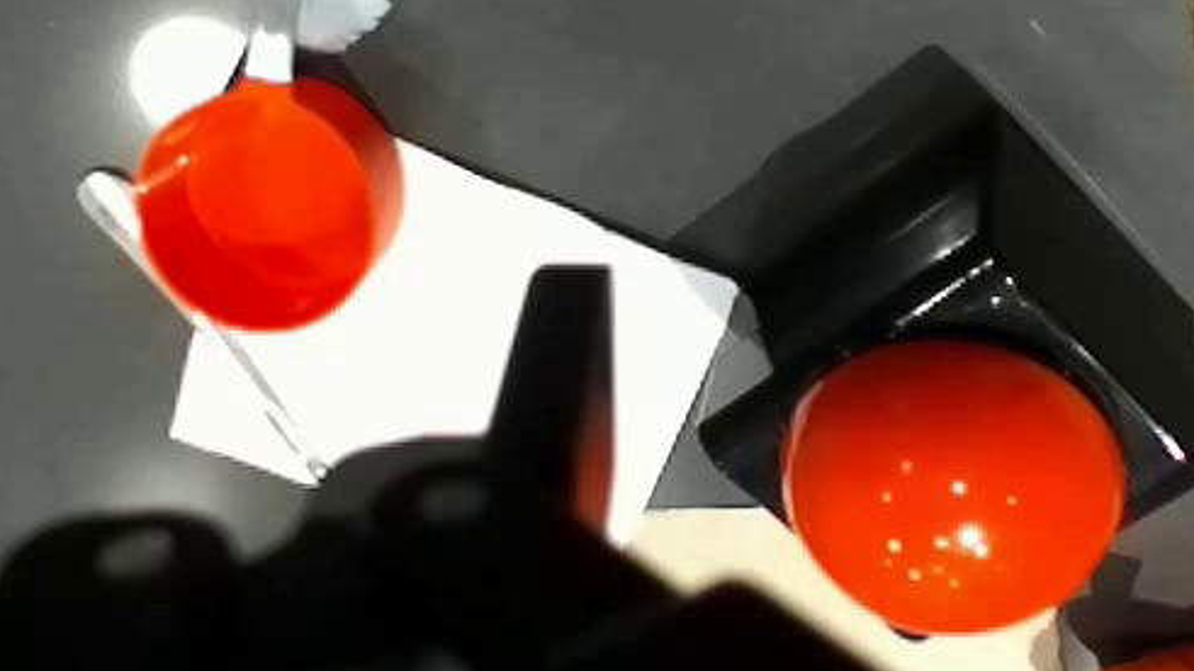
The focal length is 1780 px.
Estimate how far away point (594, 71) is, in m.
0.520
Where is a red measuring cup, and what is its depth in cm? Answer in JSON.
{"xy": [271, 183], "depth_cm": 52.4}
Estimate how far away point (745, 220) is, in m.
0.537
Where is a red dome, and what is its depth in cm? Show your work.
Location: (952, 450)
Endpoints: (784, 487), (1124, 487)
Apparent size = 1124 - 784 = 340 px
Real size: about 8.6 cm
Distance from the camera = focal length * real size / apparent size = 1780 * 8.6 / 340 = 45.0 cm
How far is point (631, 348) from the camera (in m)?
0.554
